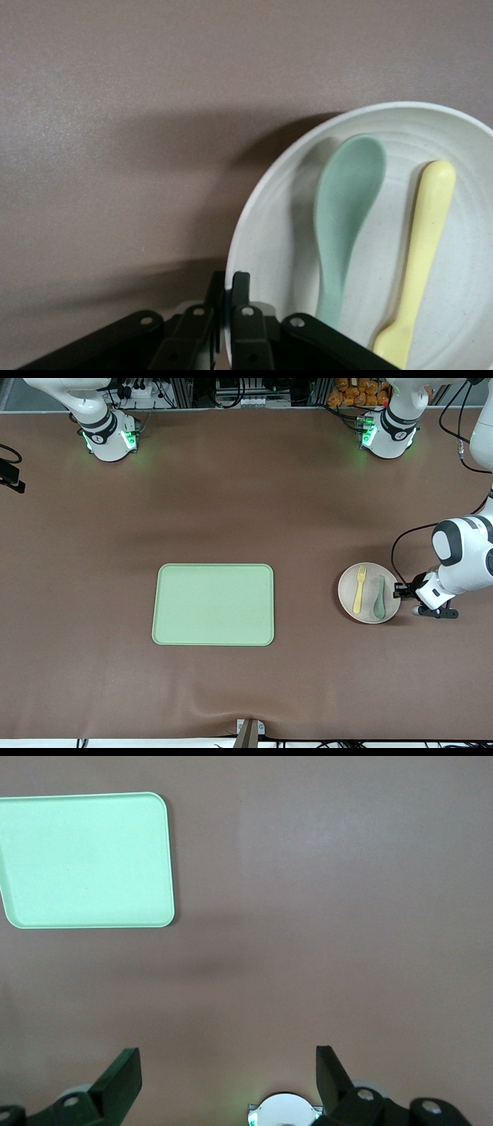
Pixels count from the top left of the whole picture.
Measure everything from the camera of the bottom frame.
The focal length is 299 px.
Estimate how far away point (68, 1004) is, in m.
0.702
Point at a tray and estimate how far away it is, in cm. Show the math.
Location: (85, 860)
Opposite edges: (86, 794), (87, 926)
Apparent span = √((87 − 86)² + (926 − 794)²) = 132 px
True span ≈ 26.9 cm
Distance from the camera = focal length × true span ÷ apparent span = 299 × 26.9 ÷ 132 = 60.9 cm
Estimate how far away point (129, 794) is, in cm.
57.6
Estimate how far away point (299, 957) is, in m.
0.635
